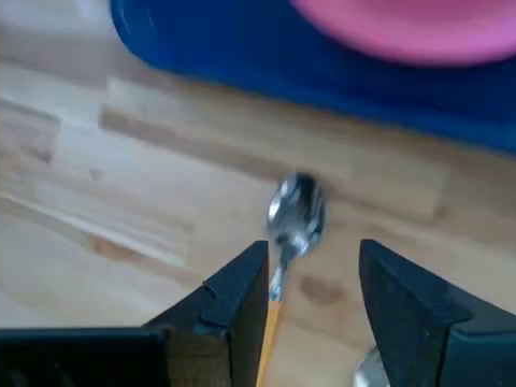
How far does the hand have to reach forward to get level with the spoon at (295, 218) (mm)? 133
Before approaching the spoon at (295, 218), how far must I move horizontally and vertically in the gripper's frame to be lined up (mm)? 4 to the left, 49 down
